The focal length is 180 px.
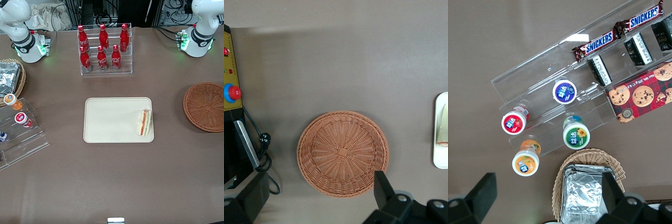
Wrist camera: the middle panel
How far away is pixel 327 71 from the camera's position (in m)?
0.589

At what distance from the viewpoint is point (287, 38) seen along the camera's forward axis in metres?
0.582

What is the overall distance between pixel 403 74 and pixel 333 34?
256 mm

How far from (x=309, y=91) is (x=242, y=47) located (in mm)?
253

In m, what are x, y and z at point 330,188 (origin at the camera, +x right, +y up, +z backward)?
(-0.019, -0.258, -0.605)

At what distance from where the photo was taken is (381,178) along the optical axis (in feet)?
0.422

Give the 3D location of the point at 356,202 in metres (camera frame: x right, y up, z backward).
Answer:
(0.074, -0.330, -0.652)

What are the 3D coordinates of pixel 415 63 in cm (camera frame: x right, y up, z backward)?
(25.3, 15.4, -56.6)

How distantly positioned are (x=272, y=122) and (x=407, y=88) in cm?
46.5

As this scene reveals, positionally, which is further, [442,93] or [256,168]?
[256,168]

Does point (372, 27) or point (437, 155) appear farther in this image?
point (437, 155)

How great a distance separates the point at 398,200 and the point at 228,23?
2.286 ft

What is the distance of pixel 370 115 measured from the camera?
1.972 ft

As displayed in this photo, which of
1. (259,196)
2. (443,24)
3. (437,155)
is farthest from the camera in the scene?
(437,155)

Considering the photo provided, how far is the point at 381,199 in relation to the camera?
0.119 metres

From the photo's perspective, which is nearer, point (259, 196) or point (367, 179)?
point (259, 196)

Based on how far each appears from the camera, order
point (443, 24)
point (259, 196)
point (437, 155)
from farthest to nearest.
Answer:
point (437, 155), point (443, 24), point (259, 196)

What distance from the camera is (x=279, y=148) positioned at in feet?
2.098

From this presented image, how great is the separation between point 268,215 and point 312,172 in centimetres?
26.9

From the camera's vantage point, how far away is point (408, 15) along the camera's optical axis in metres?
0.547

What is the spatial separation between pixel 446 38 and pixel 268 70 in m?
0.574

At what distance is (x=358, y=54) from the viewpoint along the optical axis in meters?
0.574

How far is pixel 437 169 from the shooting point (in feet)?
2.013
